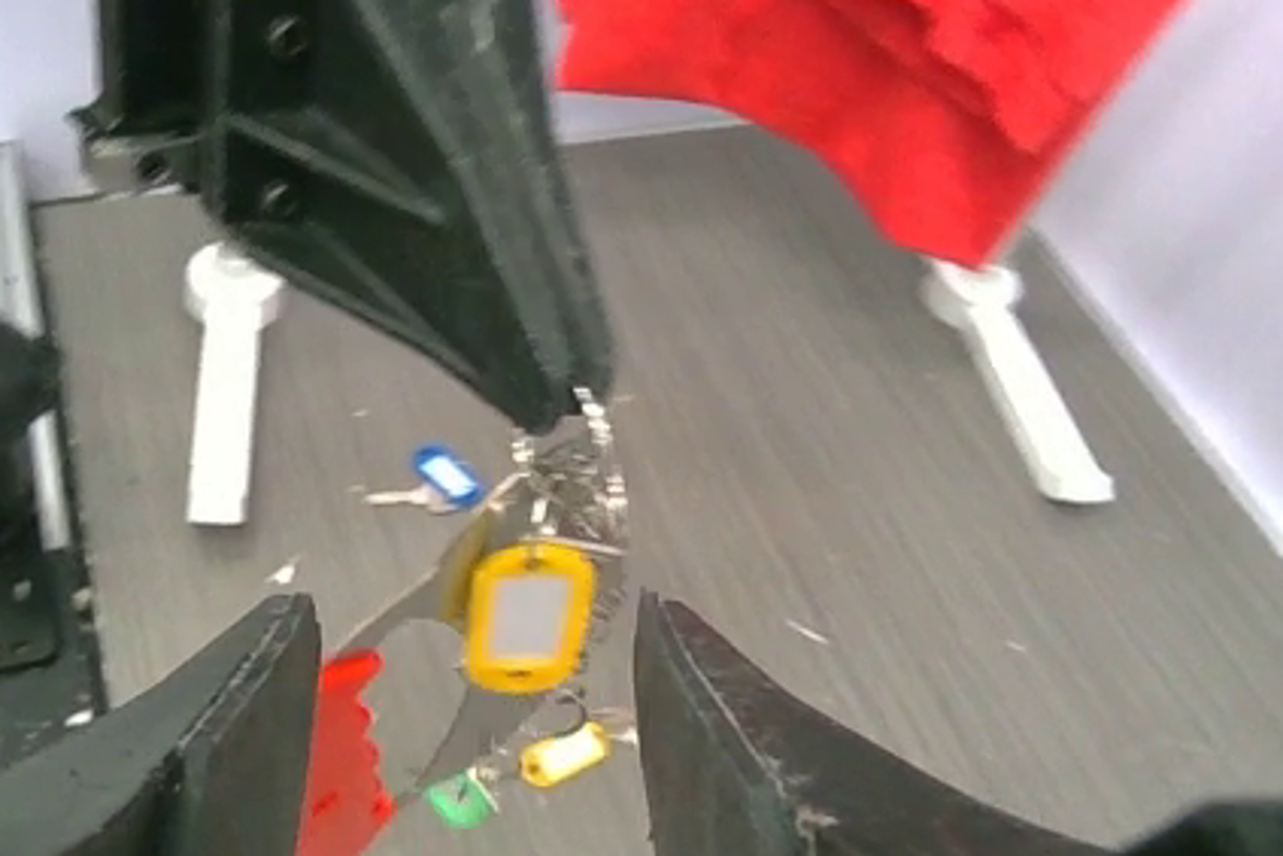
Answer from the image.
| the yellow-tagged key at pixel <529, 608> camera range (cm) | 19.2 |
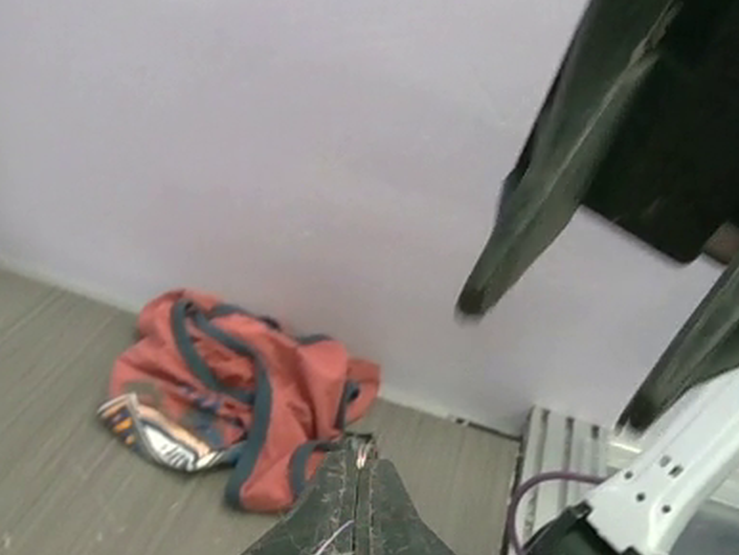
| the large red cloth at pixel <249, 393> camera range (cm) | 73.5 |
